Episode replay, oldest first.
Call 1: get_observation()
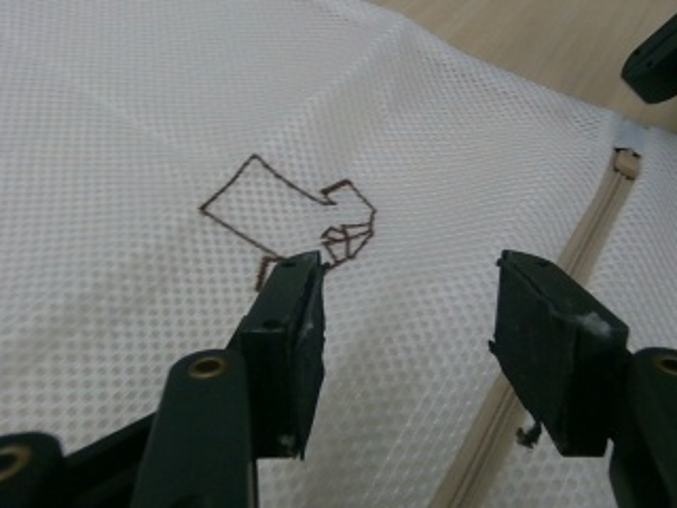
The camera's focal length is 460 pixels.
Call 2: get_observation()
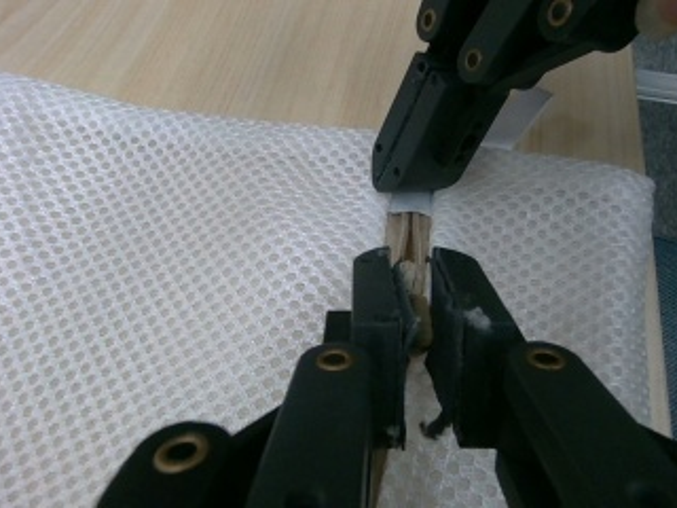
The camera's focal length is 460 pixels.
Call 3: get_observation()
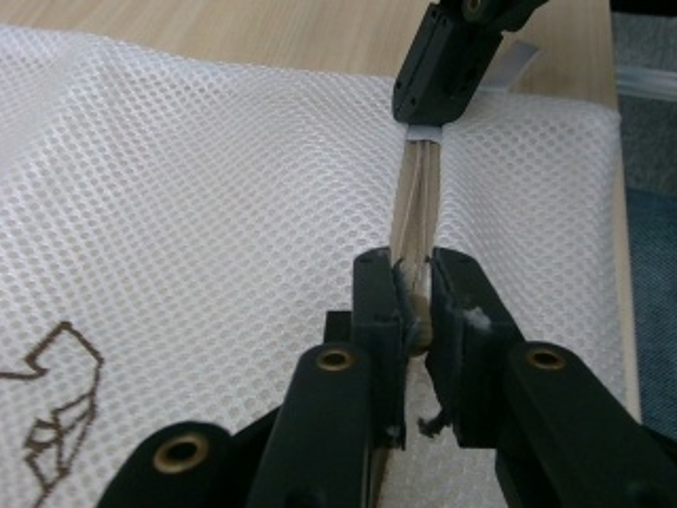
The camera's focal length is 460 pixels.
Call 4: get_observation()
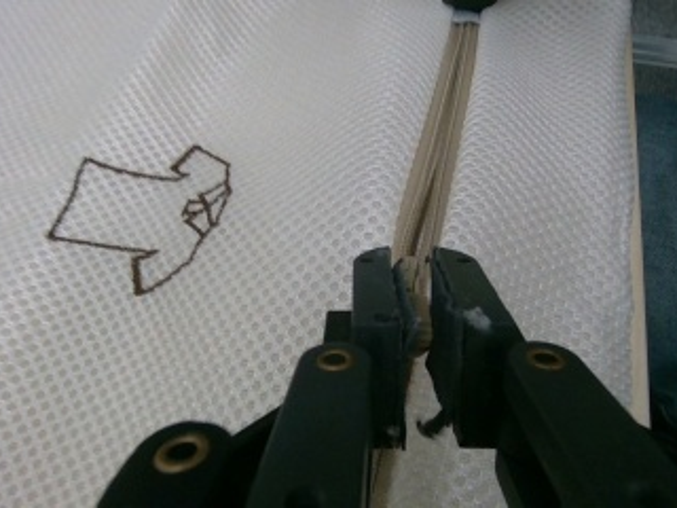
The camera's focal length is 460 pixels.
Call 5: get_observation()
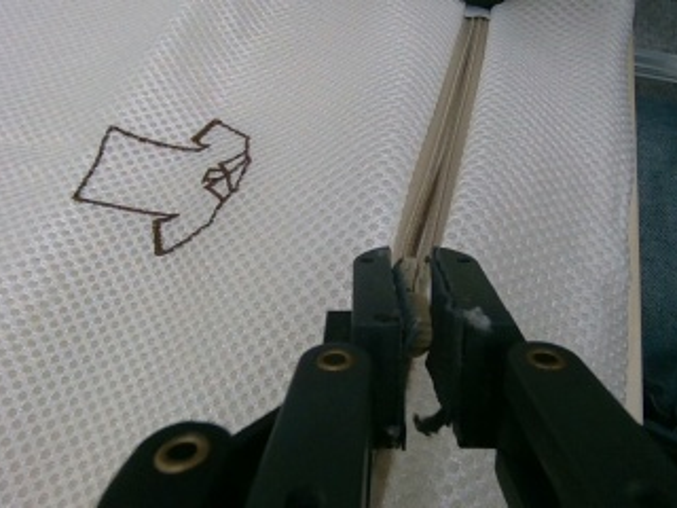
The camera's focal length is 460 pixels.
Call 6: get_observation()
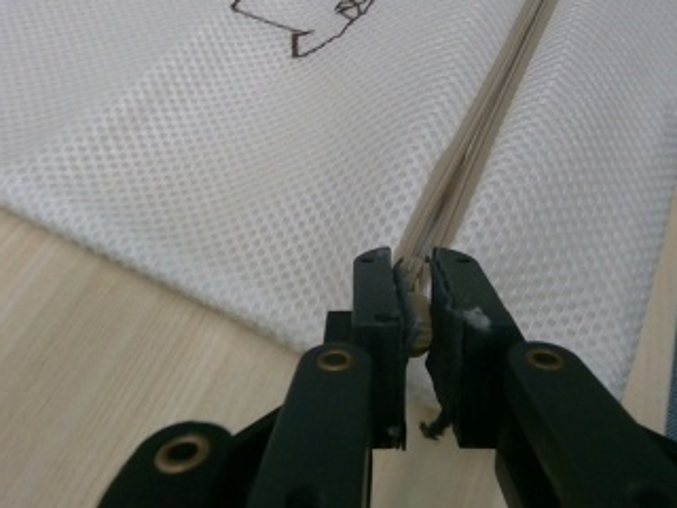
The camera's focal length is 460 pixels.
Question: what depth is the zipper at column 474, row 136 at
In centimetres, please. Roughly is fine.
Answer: The depth is 17 centimeters.

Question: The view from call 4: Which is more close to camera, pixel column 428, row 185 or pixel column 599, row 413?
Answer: Pixel column 599, row 413 is closest.

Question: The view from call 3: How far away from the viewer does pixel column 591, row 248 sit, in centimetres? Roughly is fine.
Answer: Maybe 14 centimeters.

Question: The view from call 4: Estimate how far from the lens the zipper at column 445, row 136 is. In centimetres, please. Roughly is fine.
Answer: 17 centimeters, roughly.

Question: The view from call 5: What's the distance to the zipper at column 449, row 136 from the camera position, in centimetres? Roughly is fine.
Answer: The zipper at column 449, row 136 sits about 17 centimeters away.

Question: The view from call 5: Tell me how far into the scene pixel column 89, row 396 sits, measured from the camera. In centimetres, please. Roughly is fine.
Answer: That's 14 centimeters.

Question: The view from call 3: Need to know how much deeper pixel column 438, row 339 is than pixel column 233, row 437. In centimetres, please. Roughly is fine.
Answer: Roughly 2 centimeters.

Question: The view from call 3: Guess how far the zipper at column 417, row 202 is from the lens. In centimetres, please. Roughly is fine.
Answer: The zipper at column 417, row 202 sits about 15 centimeters away.

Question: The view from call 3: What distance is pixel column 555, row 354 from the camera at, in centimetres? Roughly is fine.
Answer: 7 centimeters.

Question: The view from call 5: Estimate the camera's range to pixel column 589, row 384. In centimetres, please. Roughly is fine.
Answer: 6 centimeters.

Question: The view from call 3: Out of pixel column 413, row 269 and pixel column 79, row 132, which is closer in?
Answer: Pixel column 413, row 269 is nearer the lens.

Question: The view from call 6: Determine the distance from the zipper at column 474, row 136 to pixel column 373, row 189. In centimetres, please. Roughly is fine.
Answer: Roughly 4 centimeters.

